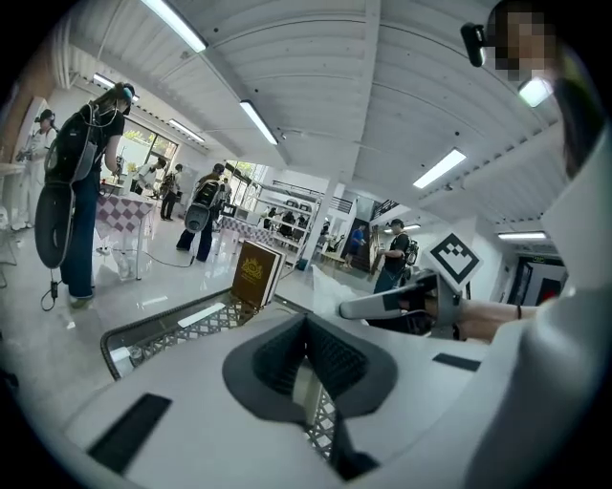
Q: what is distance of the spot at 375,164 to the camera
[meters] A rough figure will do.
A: 2.7
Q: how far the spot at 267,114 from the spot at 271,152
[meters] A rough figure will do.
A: 1.5
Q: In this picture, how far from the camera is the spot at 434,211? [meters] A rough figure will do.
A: 3.1
